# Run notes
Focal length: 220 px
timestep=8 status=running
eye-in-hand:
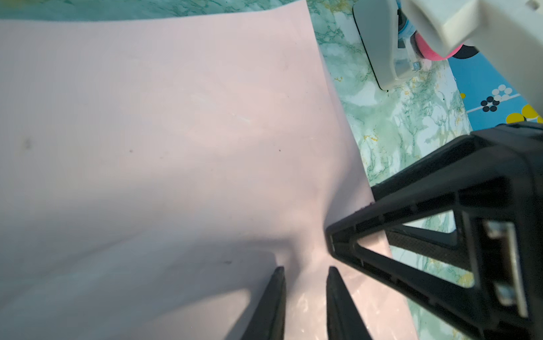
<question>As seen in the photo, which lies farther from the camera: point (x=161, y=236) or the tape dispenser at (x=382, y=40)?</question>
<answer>tape dispenser at (x=382, y=40)</answer>
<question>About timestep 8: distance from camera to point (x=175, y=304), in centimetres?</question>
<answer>8</answer>
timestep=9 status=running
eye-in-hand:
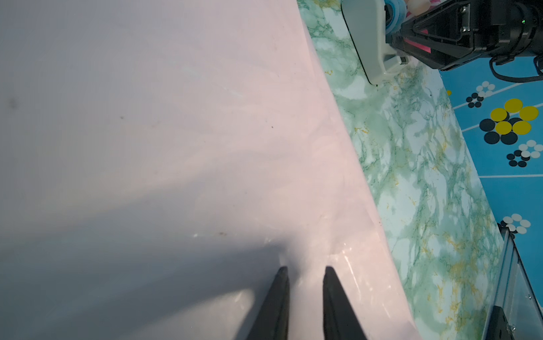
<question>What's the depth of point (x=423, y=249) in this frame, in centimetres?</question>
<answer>28</answer>
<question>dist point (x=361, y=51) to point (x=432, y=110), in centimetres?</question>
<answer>21</answer>
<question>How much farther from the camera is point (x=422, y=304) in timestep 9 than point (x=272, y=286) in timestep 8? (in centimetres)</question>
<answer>17</answer>
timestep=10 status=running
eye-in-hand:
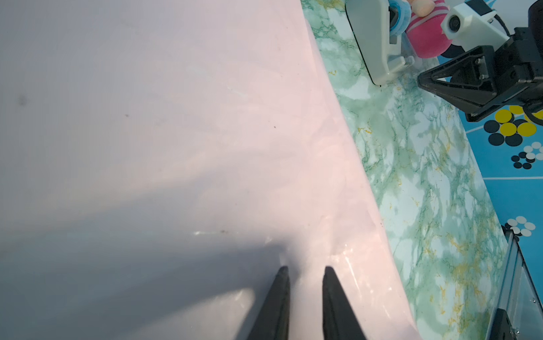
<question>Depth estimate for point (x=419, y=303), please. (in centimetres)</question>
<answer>25</answer>
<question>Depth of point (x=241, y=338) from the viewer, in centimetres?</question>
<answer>14</answer>
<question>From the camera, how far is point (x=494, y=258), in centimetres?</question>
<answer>38</answer>
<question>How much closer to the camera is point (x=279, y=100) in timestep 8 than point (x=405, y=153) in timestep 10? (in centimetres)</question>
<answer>19</answer>
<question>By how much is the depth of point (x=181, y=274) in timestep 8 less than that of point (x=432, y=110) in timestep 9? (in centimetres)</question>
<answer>29</answer>
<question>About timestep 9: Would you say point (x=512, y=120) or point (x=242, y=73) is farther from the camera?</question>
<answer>point (x=512, y=120)</answer>
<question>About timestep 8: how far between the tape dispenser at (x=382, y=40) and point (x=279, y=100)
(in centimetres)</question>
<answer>23</answer>
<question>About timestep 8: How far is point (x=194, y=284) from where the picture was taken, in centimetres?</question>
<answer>8</answer>
